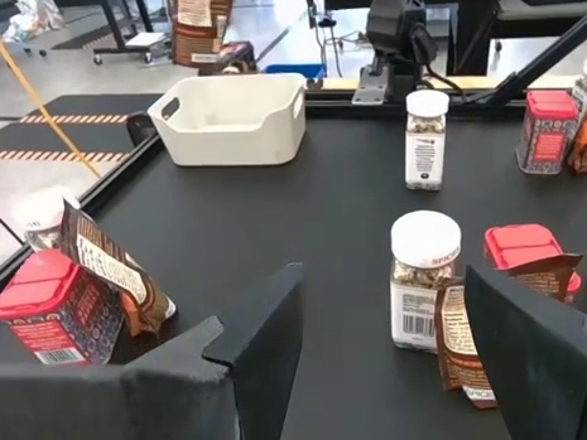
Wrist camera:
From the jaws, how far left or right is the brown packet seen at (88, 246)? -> 202 mm left
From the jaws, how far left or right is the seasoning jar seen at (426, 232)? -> 41 mm right
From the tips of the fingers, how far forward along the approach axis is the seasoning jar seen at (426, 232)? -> 152 mm
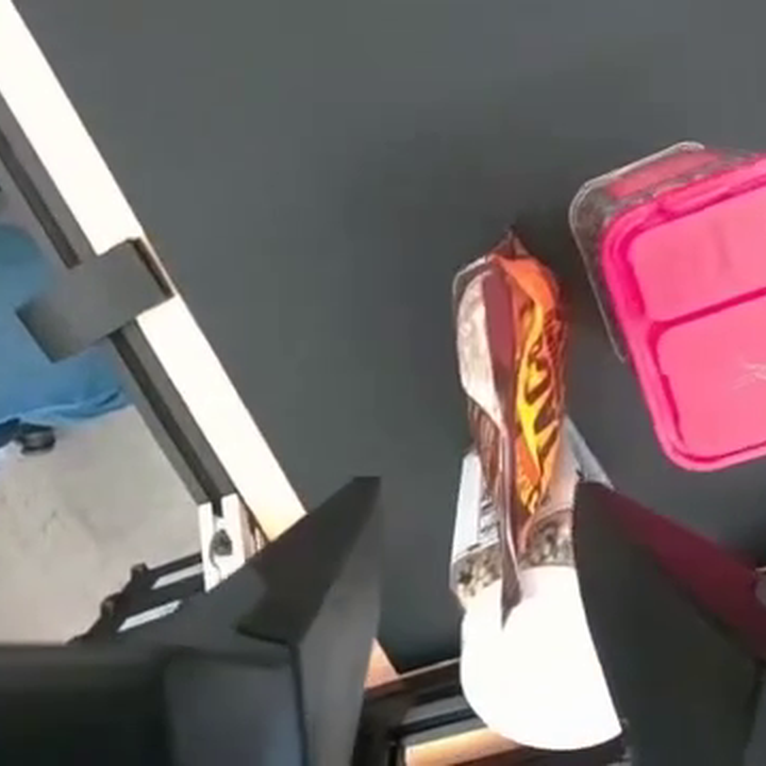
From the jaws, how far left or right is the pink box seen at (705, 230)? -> 50 mm right
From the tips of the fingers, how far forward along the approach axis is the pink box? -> 50 mm
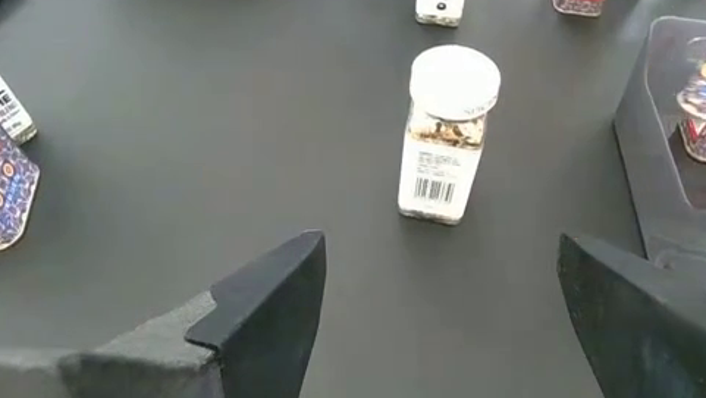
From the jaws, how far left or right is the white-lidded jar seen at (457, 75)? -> 20 mm right
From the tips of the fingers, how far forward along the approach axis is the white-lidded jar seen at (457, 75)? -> 148 mm
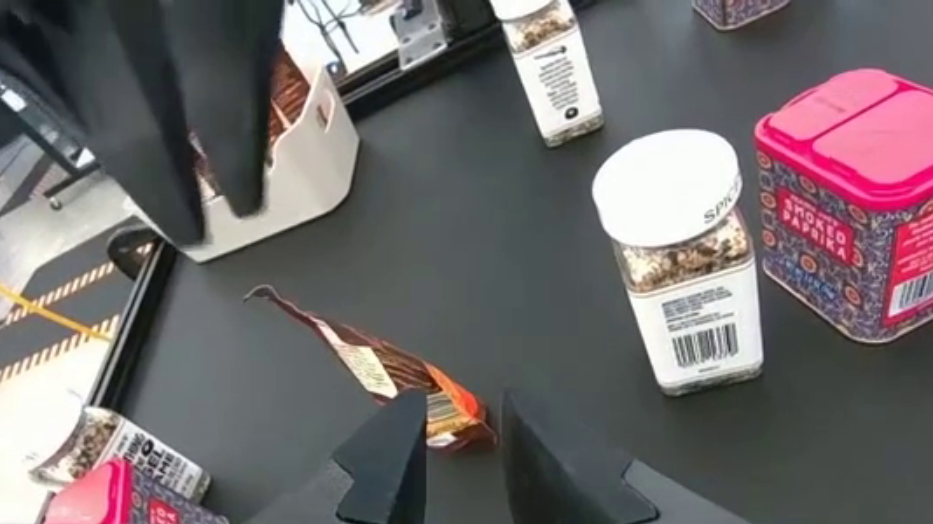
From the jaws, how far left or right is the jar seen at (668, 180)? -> 73 mm right
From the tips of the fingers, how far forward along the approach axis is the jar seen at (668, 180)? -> 93 mm
